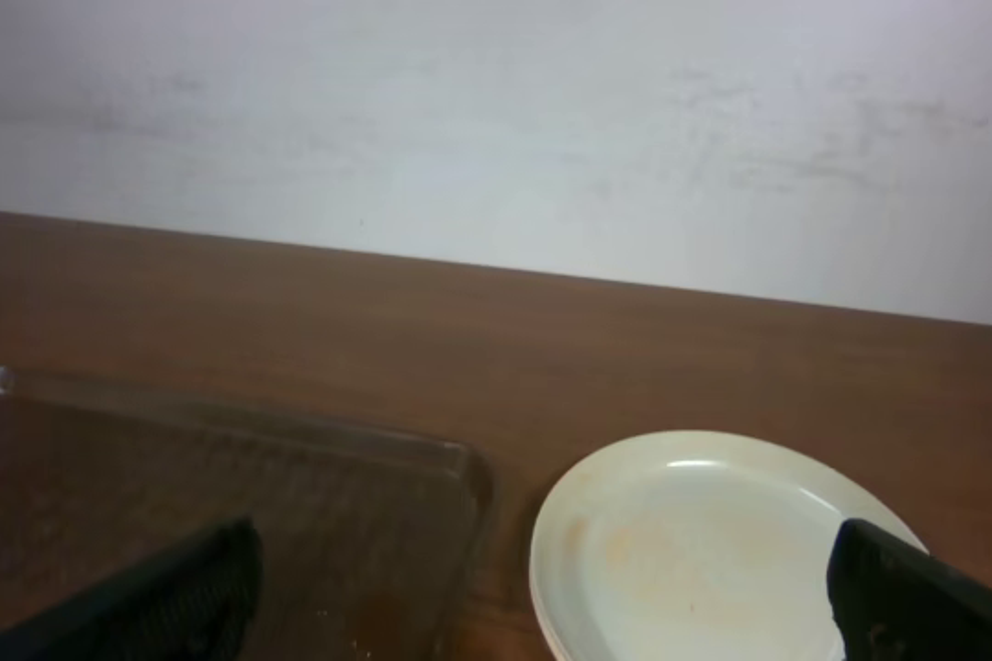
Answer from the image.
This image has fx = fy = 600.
how much to nudge the hand left or right for the tray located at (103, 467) left 27 cm
In which direction and by how much should the end effector translate sideways to align with the plate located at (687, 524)? right 8 cm
How far must you still advance to be level with the tray? 22 cm
Advance the TCP 7.5 cm along its approach direction: would it remain short of the plate? yes
